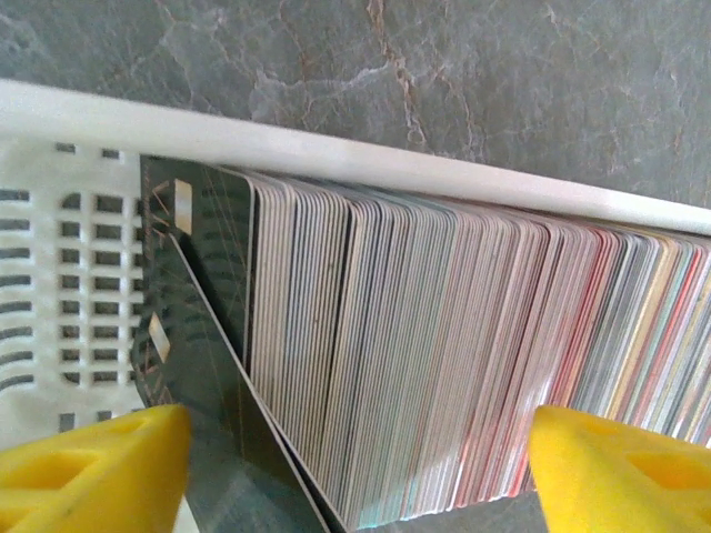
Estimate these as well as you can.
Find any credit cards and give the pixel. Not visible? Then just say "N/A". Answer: column 444, row 355
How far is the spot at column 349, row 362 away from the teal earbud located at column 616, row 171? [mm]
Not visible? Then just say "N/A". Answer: N/A
